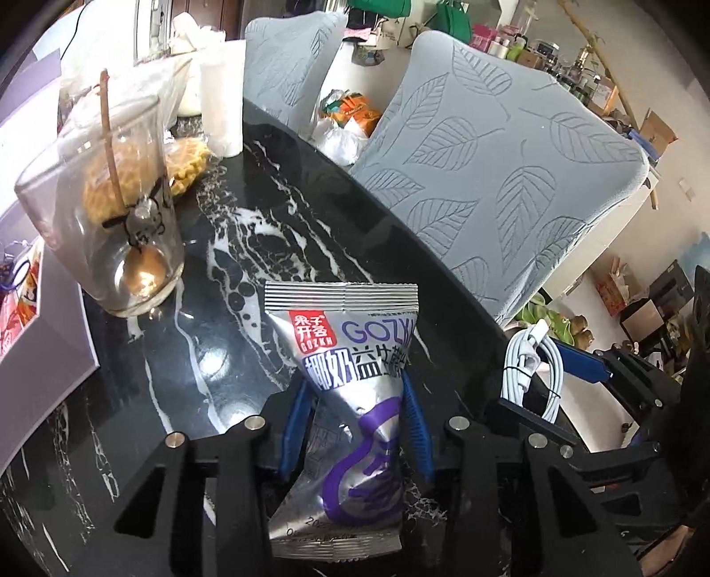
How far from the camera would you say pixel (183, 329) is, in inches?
about 5.3 inches

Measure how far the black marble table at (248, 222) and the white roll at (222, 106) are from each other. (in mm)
about 139 millimeters

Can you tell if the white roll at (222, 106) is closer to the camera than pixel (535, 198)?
yes

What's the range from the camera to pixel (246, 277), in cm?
about 16.2 centimeters

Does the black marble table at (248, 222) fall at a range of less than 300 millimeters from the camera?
yes

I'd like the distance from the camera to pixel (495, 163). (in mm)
about 329 millimeters

